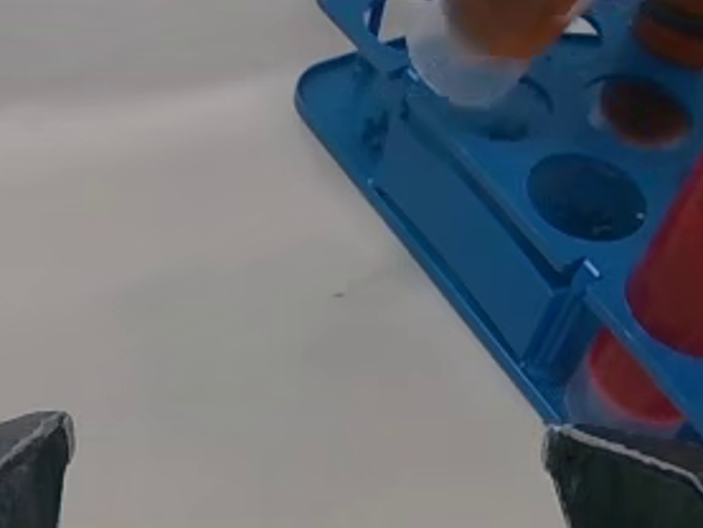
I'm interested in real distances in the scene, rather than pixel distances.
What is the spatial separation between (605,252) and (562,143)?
35 mm

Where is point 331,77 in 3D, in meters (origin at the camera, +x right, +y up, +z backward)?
(-0.007, 0.057, -0.313)

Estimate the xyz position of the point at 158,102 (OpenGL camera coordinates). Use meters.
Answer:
(-0.058, 0.048, -0.300)

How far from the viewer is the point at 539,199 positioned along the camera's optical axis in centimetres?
25.0

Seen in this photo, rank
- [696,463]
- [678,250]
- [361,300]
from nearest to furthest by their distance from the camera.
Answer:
[696,463]
[678,250]
[361,300]

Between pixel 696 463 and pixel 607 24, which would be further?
pixel 607 24

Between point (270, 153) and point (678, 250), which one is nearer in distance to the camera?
point (678, 250)

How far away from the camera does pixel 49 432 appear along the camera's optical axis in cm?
9.0

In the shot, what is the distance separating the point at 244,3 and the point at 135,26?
38 mm

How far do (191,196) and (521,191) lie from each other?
92 mm

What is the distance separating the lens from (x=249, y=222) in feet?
0.911

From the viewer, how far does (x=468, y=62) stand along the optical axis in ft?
0.794

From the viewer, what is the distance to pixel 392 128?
0.269 metres

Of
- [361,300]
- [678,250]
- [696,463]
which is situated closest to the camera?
[696,463]

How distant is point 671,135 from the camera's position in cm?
26.2

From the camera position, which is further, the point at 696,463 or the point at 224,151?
the point at 224,151

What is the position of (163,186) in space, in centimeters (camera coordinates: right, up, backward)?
(-5.3, 2.2, -27.9)

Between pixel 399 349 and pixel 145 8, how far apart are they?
146 mm

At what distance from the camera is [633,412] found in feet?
0.772

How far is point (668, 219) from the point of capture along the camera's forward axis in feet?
0.698

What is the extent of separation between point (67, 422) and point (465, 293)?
17.8 cm

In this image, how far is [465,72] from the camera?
0.804ft

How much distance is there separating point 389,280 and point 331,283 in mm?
16
